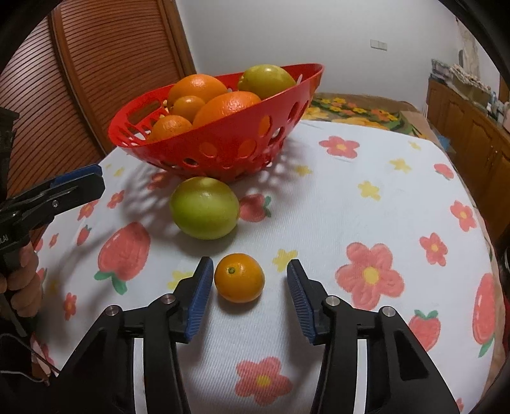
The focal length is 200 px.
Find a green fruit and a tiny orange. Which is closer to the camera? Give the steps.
Green fruit: pixel (204, 206), depth ≈ 13.2 cm
Tiny orange: pixel (239, 279), depth ≈ 10.3 cm
Compare the depths: 10.3 < 13.2
Closer to the camera: tiny orange
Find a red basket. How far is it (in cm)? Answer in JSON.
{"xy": [227, 148], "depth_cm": 13.3}
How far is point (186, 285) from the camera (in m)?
0.089
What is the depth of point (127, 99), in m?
0.688
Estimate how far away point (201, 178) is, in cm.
14.3
